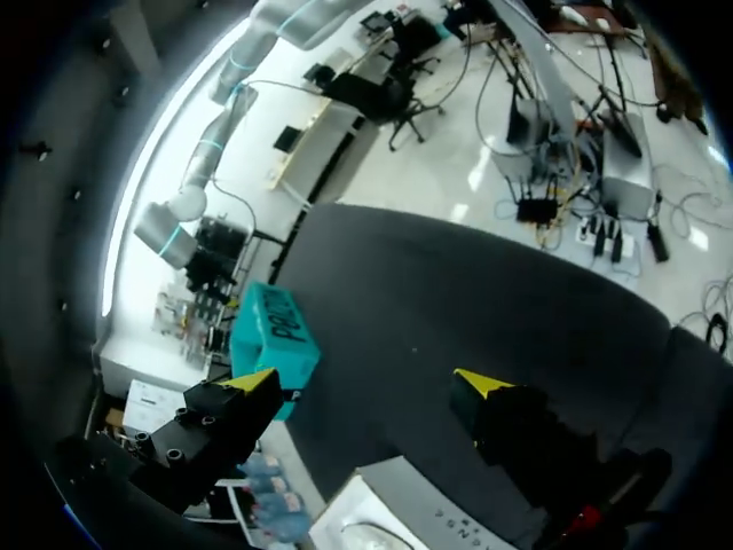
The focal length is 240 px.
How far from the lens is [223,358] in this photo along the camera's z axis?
3257mm

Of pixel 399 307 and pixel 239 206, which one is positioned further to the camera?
pixel 239 206

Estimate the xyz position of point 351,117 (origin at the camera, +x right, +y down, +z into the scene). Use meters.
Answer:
(-0.244, -2.440, 3.007)

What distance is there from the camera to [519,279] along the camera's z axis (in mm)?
300

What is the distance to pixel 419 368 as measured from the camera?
14.98 inches

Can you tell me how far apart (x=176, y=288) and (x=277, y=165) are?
6.997 feet

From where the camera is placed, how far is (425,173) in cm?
169.4

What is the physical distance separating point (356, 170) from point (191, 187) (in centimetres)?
243.4

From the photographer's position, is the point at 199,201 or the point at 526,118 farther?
the point at 526,118

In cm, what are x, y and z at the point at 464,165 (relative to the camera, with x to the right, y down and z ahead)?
(65.5, -78.1, 140.8)

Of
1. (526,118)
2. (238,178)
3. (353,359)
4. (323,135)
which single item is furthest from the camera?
(323,135)

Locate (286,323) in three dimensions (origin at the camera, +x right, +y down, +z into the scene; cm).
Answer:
(-23.0, 12.1, 66.0)

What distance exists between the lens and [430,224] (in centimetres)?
46.9

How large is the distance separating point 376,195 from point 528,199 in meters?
1.457

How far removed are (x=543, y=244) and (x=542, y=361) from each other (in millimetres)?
820

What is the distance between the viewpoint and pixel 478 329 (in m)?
0.327

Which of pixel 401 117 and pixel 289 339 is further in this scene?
pixel 401 117

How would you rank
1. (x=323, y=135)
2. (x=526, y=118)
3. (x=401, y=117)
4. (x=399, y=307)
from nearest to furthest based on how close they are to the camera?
(x=399, y=307)
(x=526, y=118)
(x=401, y=117)
(x=323, y=135)

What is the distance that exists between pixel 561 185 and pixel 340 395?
1.181 m

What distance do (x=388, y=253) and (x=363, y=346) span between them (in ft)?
0.690

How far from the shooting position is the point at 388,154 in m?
2.197

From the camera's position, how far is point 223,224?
7.761ft

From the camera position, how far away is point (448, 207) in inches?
55.98
